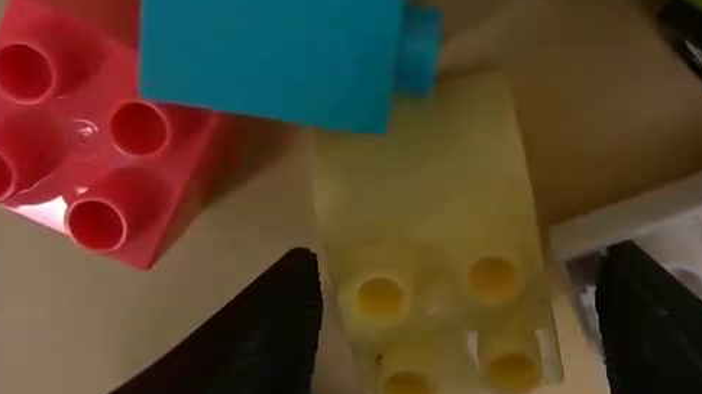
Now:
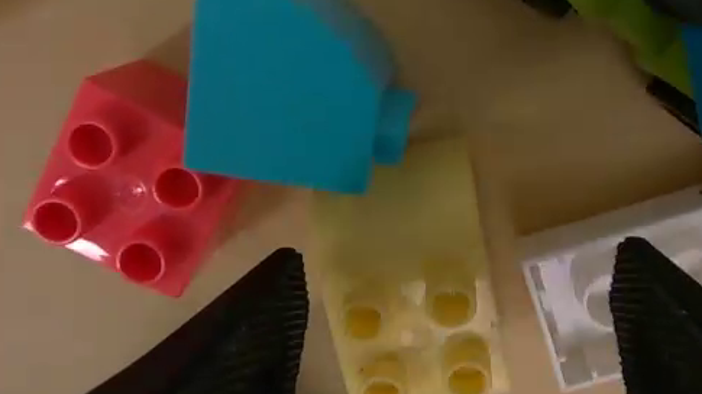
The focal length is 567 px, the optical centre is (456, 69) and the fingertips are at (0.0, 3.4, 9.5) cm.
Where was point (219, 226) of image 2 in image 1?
[197, 181]
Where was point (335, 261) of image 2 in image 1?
[345, 223]
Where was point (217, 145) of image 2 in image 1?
[182, 66]
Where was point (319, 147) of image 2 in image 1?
[320, 69]
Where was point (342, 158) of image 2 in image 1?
[354, 87]
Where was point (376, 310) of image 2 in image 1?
[397, 284]
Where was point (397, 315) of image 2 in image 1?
[423, 289]
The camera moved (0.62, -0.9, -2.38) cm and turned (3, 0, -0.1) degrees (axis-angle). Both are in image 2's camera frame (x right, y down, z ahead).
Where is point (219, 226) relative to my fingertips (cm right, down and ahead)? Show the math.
Same point in image 1: (197, 181)
Lens distortion: small
With the camera's turn undone = (197, 181) rotated by (-3, 0, 0.1) degrees = (194, 212)
Disparity in x = 194 - 219 = -25 px
Pixels from centre = 194 - 456 = -262 px
Depth = (focal length * move right - pixels from centre * move ahead) / disparity = (567 * 0.62 - (-262) * (-2.38)) / (-25) = (351.54 - 623.56) / (-25) = -272.02 / (-25) = 10.9 cm
Right of the camera = (x - centre x) * depth / focal length = (219 - 456) * 10.9 / 567 = -4.6 cm
Down from the camera = (y - centre y) * depth / focal length = (226 - 69) * 10.9 / 567 = 3.0 cm
Offset = (right, down, depth) - fingertips = (-4.6, 3.0, 10.9) - (0.0, 3.4, 9.5) = (-4.6, -0.4, 1.4) cm
Is that point where the fingertips would close? maybe
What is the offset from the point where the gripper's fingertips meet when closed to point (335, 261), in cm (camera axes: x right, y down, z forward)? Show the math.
Same point in image 1: (345, 223)
Lens distortion: small
With the camera's turn undone = (345, 223) rotated by (-3, 0, 0.1) degrees = (343, 255)
Disparity in x = 343 - 335 = 8 px, too small to triangulate
Estimated depth: about 10.7 cm
Right of the camera = (x - centre x) * depth / focal length = (335 - 456) * 10.7 / 567 = -2.3 cm
Down from the camera = (y - centre y) * depth / focal length = (261 - 69) * 10.7 / 567 = 3.6 cm
Offset = (right, down, depth) - fingertips = (-2.3, 3.6, 10.7) - (0.0, 3.4, 9.5) = (-2.3, 0.2, 1.2) cm
Is that point where the fingertips would close? maybe
